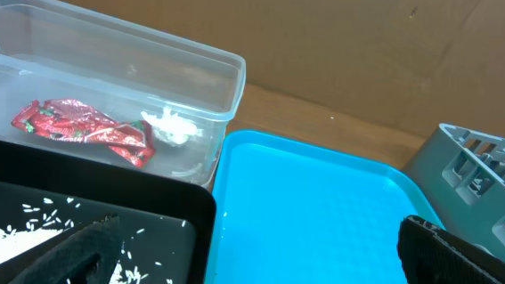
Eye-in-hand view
(1) Along the gripper's forward direction, how far do the fingertips have left to the red wrapper at pixel x=63, y=120 in inches?
Solution: Approximately 7.8 inches.
(2) Where is the red wrapper at pixel x=63, y=120 left-right relative to the gripper fingers, and how far in inches?
Solution: 8.1 inches left.
